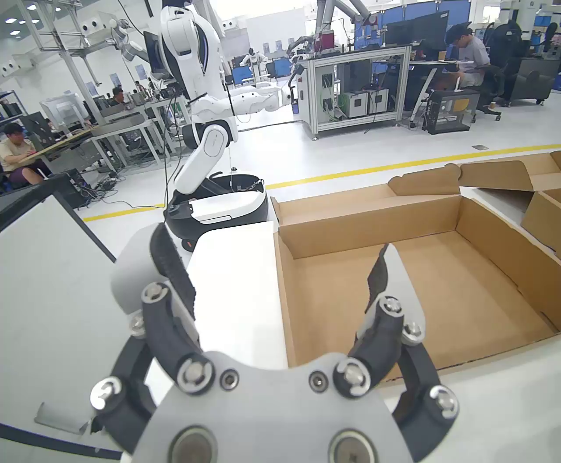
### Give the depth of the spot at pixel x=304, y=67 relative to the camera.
247.4 centimeters

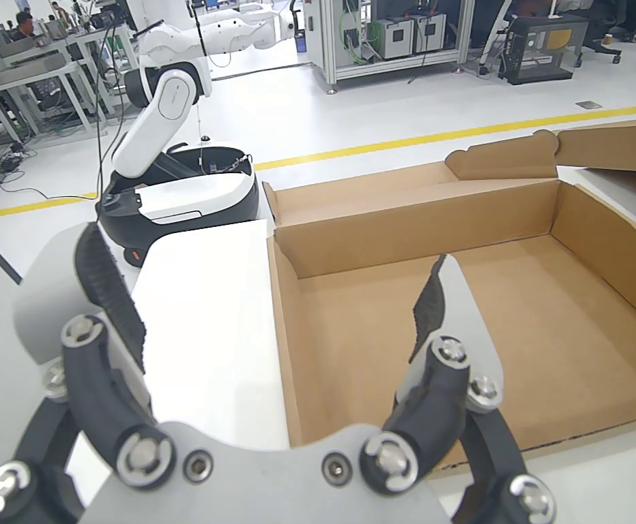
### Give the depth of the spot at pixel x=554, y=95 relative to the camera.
241.6 centimeters

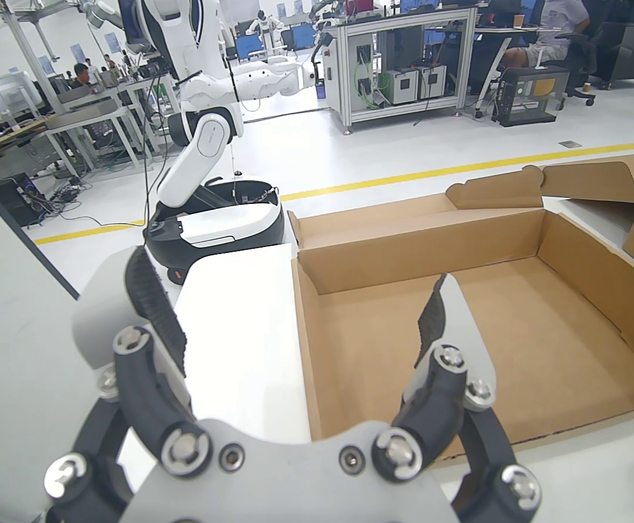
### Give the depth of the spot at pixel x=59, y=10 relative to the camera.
269.4 centimeters

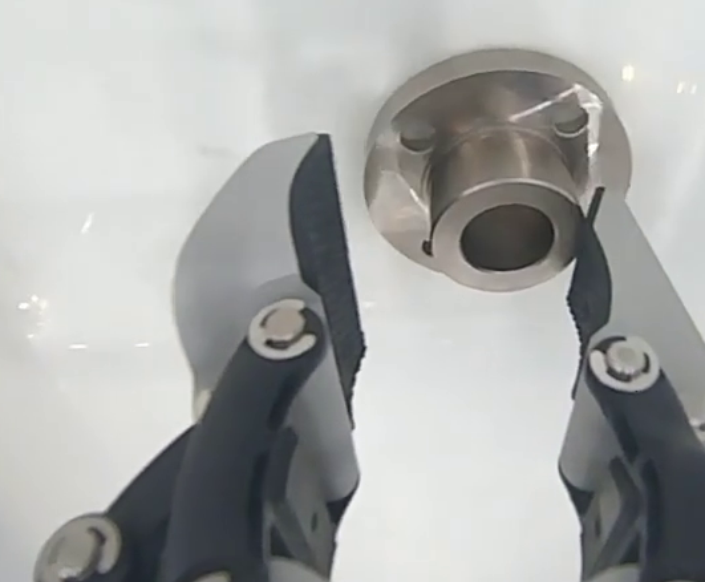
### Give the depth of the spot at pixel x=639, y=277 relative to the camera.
10.2 centimeters

